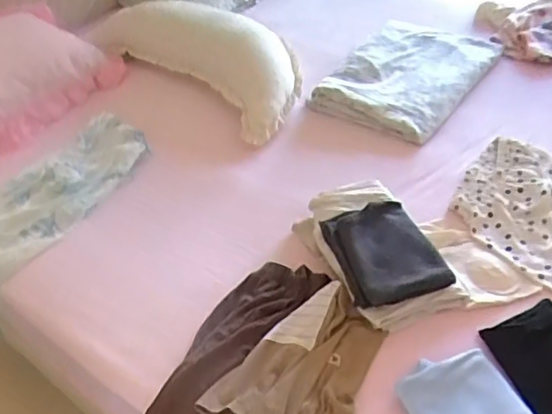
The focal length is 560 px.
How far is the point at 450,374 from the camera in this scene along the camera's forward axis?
902 millimetres

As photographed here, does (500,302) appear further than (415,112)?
No

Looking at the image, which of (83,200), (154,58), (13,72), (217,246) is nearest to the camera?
(217,246)

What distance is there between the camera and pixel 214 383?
930 mm

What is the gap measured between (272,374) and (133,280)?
0.336m

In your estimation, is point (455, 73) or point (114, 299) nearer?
point (114, 299)

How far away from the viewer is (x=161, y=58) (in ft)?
5.369

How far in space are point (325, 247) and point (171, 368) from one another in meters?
0.364

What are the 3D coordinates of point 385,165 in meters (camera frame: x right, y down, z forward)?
(0.261, -0.098, 1.331)

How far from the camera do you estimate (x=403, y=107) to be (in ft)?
4.558

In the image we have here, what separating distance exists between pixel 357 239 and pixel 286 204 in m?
0.275

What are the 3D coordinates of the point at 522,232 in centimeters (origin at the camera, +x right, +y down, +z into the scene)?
(49.9, 5.1, 114.0)

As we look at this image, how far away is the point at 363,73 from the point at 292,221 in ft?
1.708

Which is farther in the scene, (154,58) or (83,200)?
(154,58)

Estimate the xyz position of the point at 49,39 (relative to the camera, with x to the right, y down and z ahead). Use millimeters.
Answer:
(-627, -463, 1534)

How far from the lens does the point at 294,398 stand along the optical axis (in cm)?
89.9

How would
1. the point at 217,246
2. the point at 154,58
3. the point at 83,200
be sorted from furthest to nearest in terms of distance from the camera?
the point at 154,58
the point at 83,200
the point at 217,246

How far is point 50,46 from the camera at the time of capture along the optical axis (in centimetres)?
153.1

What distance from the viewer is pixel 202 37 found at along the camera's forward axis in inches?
57.95

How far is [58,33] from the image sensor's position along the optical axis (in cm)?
155.0

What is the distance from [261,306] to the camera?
1025 mm

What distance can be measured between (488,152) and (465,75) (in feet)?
0.945

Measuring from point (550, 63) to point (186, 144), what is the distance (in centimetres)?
104.0
